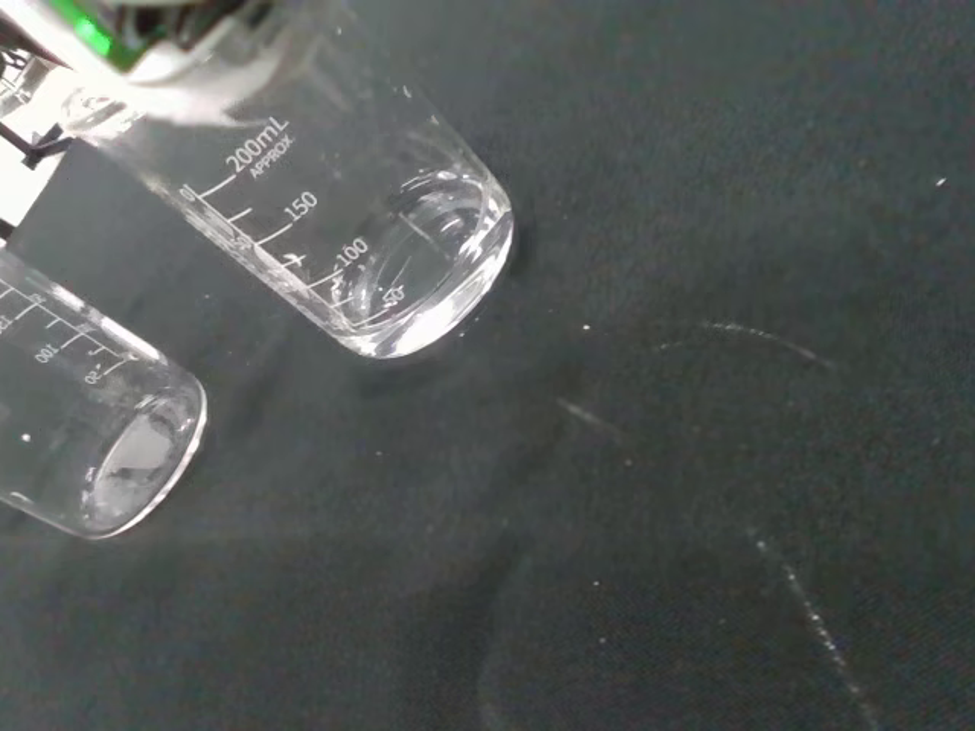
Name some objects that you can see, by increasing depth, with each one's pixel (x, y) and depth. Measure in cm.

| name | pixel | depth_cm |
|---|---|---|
| clear glass beaker | [326, 175] | 21.5 |
| clear glass beaker | [98, 427] | 27.8 |

